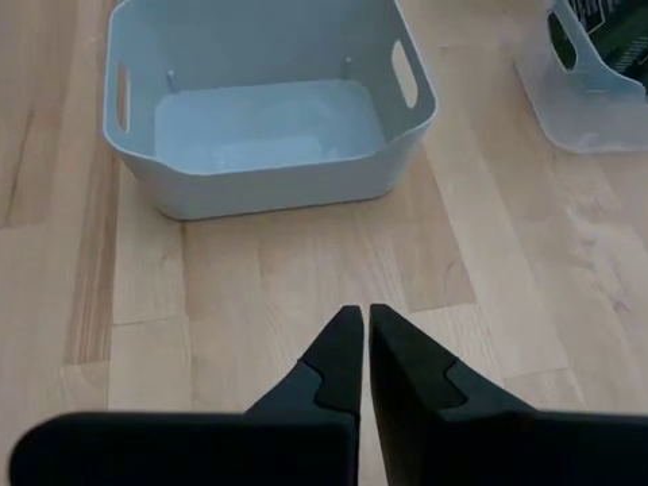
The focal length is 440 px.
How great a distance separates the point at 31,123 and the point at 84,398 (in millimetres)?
222

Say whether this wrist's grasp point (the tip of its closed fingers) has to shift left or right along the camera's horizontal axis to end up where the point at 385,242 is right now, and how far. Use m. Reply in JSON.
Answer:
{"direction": "right", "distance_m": 0.033}

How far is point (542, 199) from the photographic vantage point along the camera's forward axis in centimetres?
33.5

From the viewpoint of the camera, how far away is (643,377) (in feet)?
0.899

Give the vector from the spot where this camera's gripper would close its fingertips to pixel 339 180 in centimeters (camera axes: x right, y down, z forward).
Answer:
(0.0, -6.0, 17.8)

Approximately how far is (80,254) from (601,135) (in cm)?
39.2

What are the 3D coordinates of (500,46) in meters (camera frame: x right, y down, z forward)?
(0.169, -0.188, 0.417)

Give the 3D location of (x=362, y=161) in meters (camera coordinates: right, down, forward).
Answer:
(0.024, -0.051, 0.271)

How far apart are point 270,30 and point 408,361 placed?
1.041 ft

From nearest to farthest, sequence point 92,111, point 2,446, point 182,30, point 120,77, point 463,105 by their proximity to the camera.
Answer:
point 2,446
point 120,77
point 182,30
point 92,111
point 463,105

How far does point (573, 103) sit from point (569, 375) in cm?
21.1

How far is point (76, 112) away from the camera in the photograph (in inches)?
13.50

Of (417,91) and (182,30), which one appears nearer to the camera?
(417,91)

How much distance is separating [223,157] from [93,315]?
143mm

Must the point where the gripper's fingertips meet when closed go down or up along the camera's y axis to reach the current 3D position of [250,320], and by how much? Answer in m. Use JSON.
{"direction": "down", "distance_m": 0.030}

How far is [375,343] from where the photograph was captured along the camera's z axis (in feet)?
0.284

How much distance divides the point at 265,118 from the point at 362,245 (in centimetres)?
13.5

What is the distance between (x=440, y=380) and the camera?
6.6cm

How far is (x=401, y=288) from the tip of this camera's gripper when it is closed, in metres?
0.188

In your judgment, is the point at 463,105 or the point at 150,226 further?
the point at 463,105

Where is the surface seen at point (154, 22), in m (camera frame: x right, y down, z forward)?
(-0.119, -0.155, 0.304)

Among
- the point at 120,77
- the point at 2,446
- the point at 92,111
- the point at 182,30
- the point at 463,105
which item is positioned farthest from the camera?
the point at 463,105

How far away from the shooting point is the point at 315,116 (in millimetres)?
357

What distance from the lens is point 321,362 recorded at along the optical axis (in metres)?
0.073

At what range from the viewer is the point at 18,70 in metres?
0.360

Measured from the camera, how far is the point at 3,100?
34.3 centimetres
